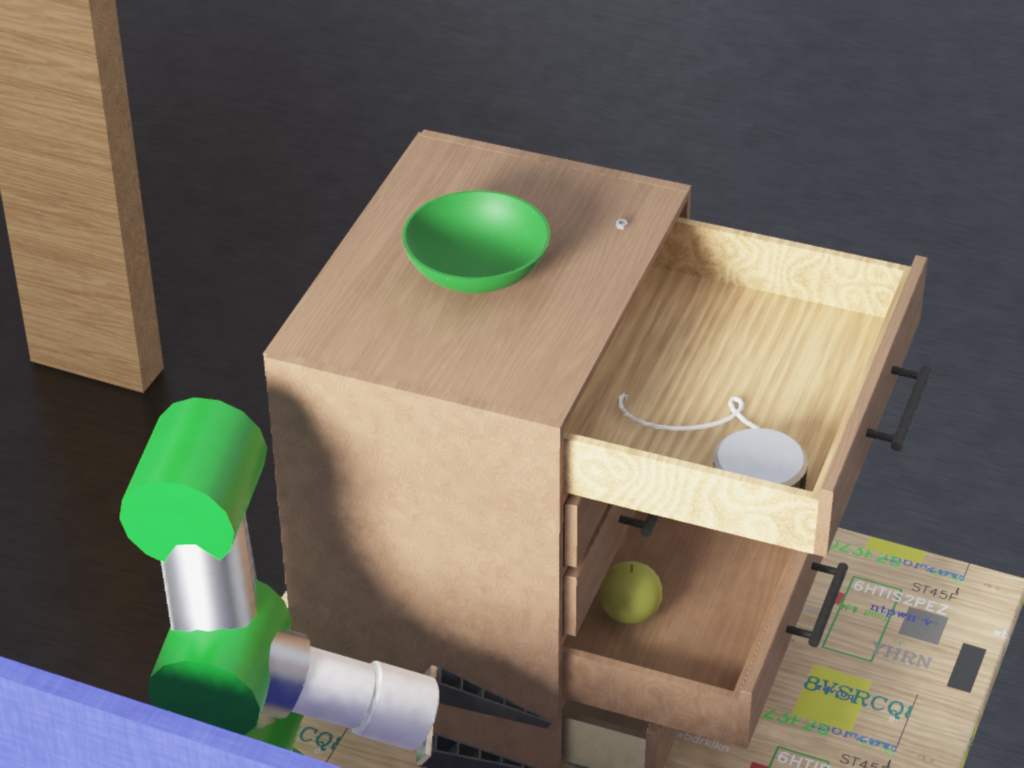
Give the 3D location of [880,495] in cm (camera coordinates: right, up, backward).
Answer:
(57.1, -17.3, -380.8)

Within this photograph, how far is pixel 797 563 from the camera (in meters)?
2.446

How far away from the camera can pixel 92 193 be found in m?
3.761

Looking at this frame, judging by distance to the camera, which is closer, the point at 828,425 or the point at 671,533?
the point at 828,425

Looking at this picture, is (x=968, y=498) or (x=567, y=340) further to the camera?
(x=968, y=498)

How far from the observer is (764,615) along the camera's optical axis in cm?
249.8

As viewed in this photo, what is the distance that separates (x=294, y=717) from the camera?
2373mm

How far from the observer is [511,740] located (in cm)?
245.9

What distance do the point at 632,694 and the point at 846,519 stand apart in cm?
144.8

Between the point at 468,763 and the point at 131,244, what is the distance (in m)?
1.767

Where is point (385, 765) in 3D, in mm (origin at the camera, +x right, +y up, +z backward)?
(-128, -386, -2489)

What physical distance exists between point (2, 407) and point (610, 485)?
1.994 meters

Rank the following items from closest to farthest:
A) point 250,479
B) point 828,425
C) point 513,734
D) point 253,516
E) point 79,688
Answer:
point 79,688 < point 250,479 < point 828,425 < point 513,734 < point 253,516

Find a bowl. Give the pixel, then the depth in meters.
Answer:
(476, 240), 2.365 meters

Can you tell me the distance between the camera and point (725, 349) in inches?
93.92

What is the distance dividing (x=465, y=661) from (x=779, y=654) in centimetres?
31.0

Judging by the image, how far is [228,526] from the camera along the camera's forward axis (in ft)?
6.930

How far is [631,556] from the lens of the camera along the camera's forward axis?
2.564 metres
